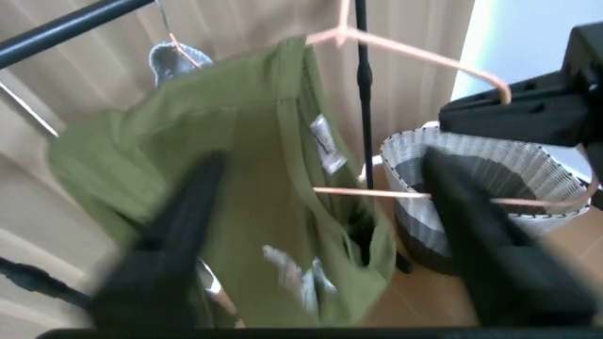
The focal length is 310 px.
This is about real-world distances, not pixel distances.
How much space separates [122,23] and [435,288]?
3.903ft

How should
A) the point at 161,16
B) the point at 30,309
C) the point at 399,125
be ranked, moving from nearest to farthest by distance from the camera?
1. the point at 161,16
2. the point at 30,309
3. the point at 399,125

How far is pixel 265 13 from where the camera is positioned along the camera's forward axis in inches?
25.62

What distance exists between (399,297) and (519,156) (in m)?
0.609

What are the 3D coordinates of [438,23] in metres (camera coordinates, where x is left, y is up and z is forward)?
(-0.438, 0.458, 0.956)

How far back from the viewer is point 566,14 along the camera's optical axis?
0.983 meters

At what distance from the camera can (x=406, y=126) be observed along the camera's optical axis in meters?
1.233

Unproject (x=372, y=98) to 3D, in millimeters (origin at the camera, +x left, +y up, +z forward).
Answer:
(-242, 232, 1012)

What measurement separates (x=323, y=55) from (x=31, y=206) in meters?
0.754

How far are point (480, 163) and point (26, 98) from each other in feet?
3.808

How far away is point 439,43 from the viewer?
1.021 m

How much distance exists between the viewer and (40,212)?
2.138 ft

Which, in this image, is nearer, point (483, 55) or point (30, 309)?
point (30, 309)

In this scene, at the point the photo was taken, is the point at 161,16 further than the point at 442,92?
No

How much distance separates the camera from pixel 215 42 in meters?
0.633

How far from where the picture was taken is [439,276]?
1105mm

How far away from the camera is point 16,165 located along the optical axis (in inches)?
22.43

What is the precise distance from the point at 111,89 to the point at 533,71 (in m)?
1.371

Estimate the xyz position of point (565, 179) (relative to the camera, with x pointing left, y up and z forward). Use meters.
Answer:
(-0.714, -0.031, 0.810)

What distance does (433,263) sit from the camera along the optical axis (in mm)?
1052

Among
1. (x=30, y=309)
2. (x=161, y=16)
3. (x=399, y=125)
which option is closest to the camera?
(x=161, y=16)

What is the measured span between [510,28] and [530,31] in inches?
2.58
